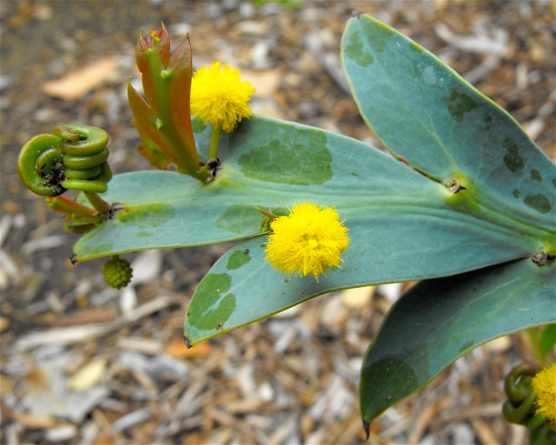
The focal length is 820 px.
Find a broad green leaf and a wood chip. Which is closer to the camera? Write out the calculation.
Broad green leaf: pixel (321, 179), depth ≈ 11.5 cm
Wood chip: pixel (81, 80), depth ≈ 27.6 cm
Compare the depths: 11.5 < 27.6
Closer to the camera: broad green leaf
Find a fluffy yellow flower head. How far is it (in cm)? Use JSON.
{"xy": [306, 240], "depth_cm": 10.1}
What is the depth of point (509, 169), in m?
0.120
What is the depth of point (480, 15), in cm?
27.4
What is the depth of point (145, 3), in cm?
30.1
